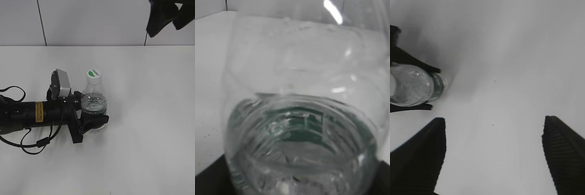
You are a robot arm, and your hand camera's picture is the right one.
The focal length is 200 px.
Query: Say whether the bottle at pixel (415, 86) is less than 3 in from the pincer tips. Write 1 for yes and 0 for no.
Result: 0
